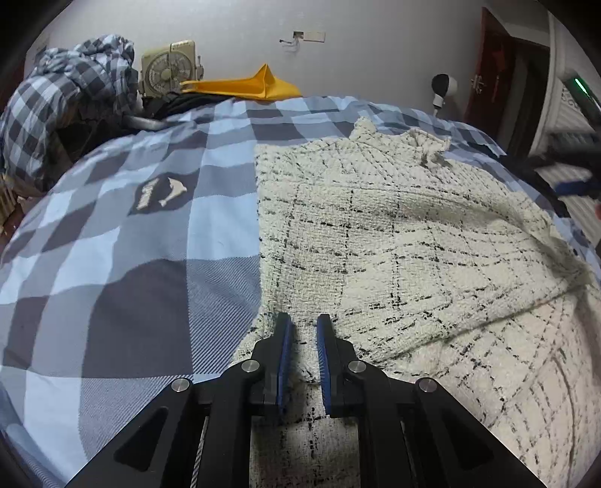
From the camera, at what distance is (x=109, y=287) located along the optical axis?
122 mm

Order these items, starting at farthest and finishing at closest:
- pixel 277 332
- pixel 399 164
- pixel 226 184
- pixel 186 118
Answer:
pixel 186 118, pixel 399 164, pixel 226 184, pixel 277 332

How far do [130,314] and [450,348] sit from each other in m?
0.19

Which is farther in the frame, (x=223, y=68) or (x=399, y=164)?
(x=223, y=68)

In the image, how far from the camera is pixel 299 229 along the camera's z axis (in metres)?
0.15

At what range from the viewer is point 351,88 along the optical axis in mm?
1397

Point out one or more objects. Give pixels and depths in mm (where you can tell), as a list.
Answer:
- small beige fan (169, 68)
- crumpled checked blanket (64, 98)
- yellow cloth (248, 86): 490 mm
- door (503, 68)

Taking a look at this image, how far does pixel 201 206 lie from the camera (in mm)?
191

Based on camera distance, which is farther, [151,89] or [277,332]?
[151,89]

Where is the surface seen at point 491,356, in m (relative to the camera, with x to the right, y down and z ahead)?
(0.112, 0.059, 0.095)

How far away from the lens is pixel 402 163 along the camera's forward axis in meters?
0.29

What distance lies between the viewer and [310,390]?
0.09 m

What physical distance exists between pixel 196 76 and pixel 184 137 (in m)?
1.25

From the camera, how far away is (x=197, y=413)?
5.8cm

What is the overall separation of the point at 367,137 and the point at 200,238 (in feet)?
0.98

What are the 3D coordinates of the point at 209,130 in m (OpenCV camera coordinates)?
(-0.177, -0.238, 0.355)

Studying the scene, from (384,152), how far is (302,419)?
0.34 metres

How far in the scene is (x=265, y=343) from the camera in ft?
0.30
